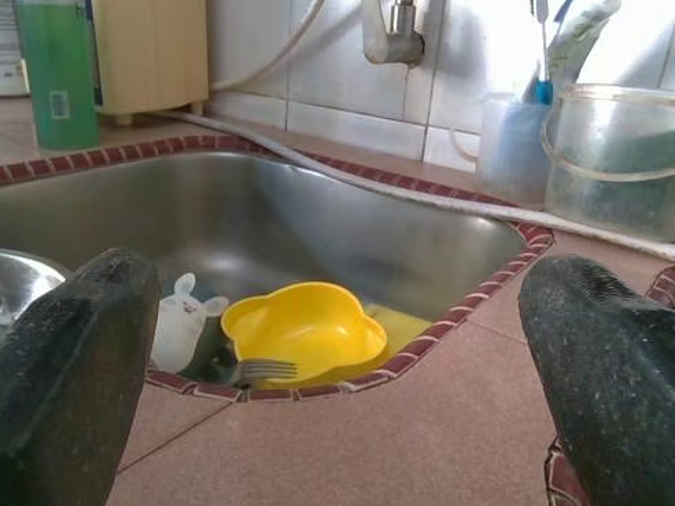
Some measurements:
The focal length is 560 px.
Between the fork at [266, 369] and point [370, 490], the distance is 10 inches.
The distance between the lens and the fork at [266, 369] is 17 inches.
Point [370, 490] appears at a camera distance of 7 inches.
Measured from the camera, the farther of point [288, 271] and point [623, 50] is point [288, 271].
